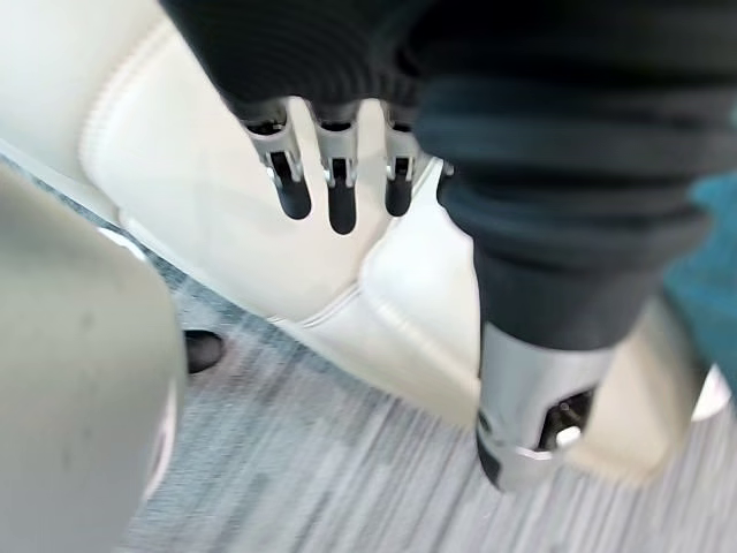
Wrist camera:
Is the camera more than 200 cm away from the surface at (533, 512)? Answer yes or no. No.
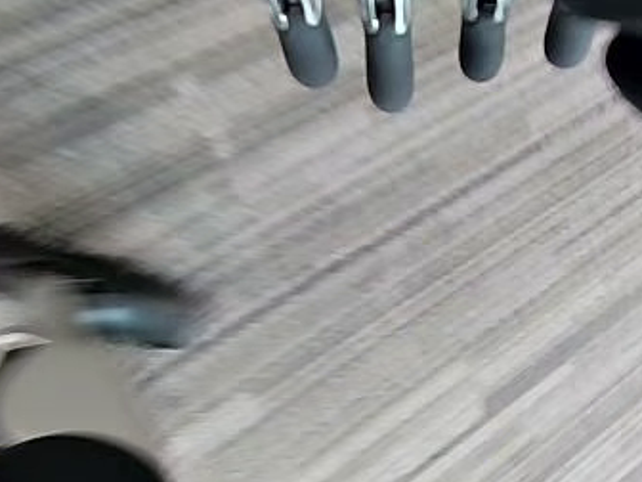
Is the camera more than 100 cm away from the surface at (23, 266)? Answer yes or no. No.
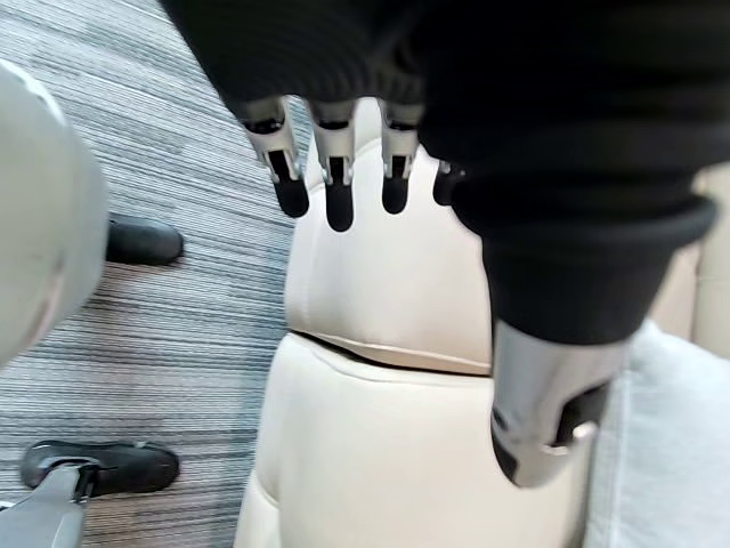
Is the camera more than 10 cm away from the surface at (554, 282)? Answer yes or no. No.
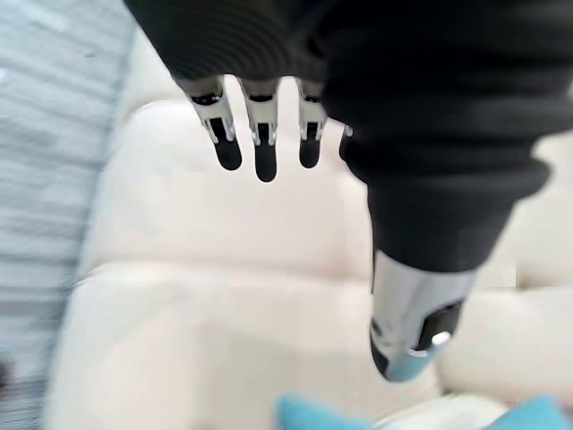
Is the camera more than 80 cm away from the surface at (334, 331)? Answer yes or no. No.
